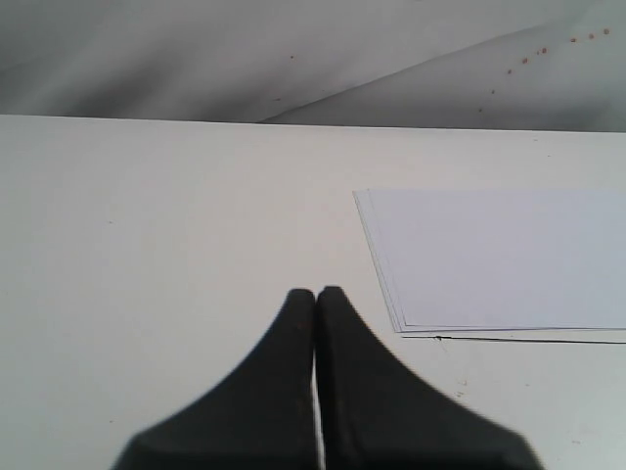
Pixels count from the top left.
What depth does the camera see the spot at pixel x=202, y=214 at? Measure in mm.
~489 mm
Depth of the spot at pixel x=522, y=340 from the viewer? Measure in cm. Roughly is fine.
~37 cm
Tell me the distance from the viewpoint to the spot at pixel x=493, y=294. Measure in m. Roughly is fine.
~0.42 m
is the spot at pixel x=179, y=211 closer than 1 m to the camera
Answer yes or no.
Yes
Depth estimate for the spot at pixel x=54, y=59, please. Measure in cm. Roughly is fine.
~70 cm
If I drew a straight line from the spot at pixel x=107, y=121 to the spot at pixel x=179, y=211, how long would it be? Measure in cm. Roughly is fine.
~25 cm
